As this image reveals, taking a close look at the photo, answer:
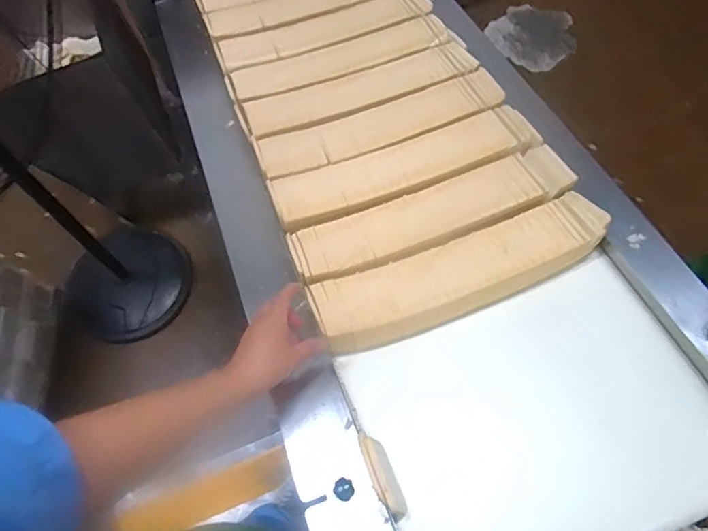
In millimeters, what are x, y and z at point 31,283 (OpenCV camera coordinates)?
(-885, 50, 1397)

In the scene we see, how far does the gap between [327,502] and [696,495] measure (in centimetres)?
38.5

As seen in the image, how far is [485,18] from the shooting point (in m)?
2.42

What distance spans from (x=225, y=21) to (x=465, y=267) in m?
0.64

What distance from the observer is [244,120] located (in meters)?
0.78

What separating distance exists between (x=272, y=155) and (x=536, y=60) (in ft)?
6.16

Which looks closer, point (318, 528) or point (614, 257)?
point (318, 528)

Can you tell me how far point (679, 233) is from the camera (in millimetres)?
1966

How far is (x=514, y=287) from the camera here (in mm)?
633

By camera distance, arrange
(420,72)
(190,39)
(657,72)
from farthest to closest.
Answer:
(657,72) → (190,39) → (420,72)

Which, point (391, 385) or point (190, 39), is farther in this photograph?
point (190, 39)

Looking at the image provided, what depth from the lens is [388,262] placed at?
634 mm

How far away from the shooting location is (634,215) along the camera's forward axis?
72.5 cm

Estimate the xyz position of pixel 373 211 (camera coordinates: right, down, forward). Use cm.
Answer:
(2.6, -7.2, 67.8)

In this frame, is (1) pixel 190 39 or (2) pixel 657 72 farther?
(2) pixel 657 72

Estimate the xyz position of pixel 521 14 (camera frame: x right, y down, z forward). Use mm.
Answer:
(742, -1109, 2248)

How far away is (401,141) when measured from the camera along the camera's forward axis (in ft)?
2.43

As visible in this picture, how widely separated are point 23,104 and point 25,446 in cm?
119.9

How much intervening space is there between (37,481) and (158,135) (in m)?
1.44

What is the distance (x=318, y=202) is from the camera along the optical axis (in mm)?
686

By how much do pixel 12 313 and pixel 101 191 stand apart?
1.623 feet

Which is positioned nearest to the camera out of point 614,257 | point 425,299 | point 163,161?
point 425,299

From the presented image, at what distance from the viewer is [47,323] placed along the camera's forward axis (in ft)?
4.72
